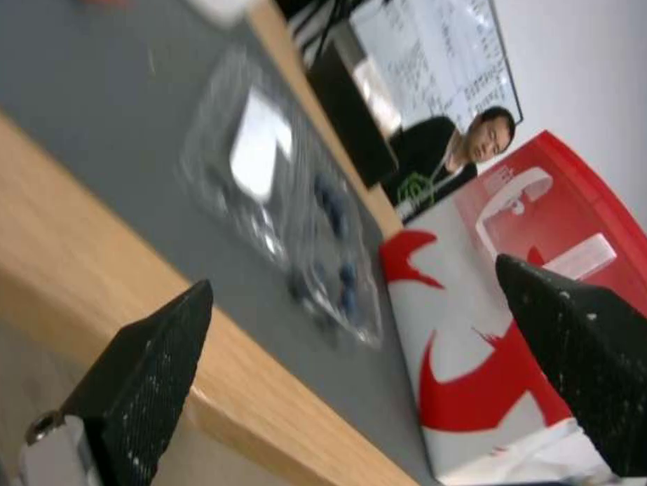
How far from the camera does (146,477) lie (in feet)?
0.255

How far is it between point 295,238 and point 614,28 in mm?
3189

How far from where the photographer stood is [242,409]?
0.188m

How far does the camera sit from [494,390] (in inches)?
15.07

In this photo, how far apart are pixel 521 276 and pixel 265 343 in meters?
0.166

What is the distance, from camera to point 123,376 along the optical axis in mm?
72

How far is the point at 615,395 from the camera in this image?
0.229 ft

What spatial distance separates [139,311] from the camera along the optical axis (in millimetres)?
156

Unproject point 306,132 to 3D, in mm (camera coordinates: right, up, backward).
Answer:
(-27, 123, -514)

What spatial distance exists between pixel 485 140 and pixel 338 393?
1.743 meters

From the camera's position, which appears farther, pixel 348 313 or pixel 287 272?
pixel 348 313

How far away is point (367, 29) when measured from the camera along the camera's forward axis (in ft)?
7.705

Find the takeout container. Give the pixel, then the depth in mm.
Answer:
[289, 203], 354 mm

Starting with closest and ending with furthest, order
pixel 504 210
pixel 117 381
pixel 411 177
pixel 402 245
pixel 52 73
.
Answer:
pixel 117 381 → pixel 52 73 → pixel 504 210 → pixel 402 245 → pixel 411 177

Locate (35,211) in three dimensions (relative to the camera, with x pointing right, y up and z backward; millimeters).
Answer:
(-116, 10, -135)

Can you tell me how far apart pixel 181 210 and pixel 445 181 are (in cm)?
192.7

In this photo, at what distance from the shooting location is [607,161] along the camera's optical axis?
9.511 ft

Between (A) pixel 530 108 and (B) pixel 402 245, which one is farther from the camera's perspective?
(A) pixel 530 108
